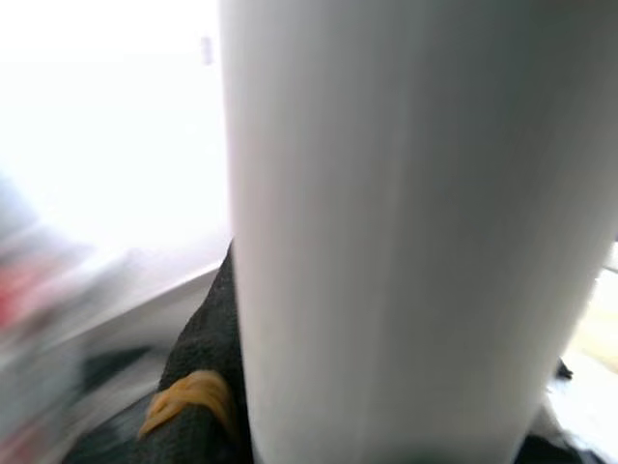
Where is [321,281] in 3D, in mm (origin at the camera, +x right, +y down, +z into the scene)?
(1, 8, 55)

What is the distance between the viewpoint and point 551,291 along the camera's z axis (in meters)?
0.055

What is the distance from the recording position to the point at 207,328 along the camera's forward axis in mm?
70

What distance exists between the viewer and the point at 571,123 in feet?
0.149

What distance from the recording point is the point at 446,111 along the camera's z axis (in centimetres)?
4.5

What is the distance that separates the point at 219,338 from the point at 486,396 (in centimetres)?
4.6

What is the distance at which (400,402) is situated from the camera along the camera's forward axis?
0.061 meters

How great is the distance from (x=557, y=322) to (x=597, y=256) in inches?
0.46

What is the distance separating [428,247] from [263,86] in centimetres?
3.0

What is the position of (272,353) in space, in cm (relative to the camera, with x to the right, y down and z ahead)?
(-0.6, 2.1, 6.4)

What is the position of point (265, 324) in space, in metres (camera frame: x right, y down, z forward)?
(-0.007, 0.016, 0.063)

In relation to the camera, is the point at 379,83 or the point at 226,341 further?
the point at 226,341

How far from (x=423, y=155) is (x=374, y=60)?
0.041 feet

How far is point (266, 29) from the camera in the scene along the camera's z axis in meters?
0.048

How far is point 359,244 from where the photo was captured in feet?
0.168

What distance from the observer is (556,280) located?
0.055m

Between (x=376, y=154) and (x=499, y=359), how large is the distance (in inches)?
1.45

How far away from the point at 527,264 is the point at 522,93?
0.022 m

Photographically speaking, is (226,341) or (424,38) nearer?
(424,38)

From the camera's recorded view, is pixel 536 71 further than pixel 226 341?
No

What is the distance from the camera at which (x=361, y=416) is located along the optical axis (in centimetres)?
6.3
